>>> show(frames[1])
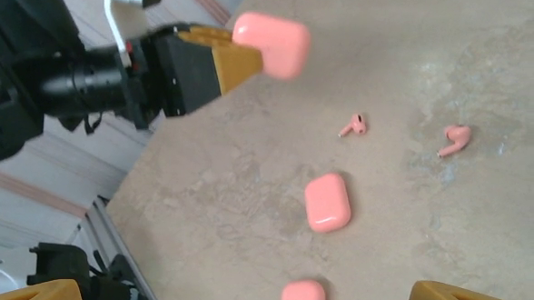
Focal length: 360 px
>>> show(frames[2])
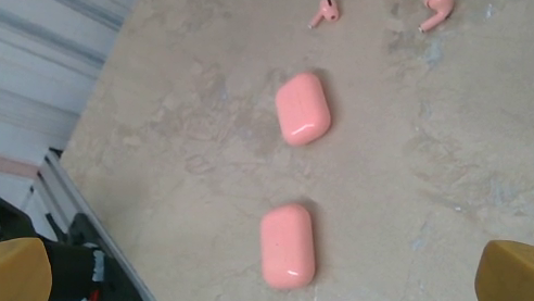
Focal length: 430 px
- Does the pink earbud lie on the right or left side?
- right
